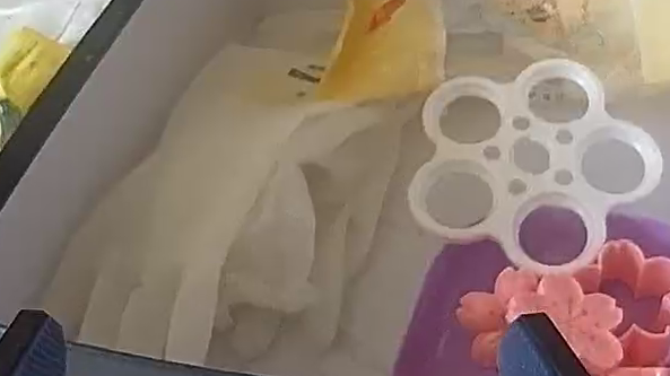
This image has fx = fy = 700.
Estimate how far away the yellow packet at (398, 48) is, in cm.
36.3
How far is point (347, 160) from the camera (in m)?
0.305
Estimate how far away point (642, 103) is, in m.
0.306
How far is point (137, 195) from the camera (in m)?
0.300
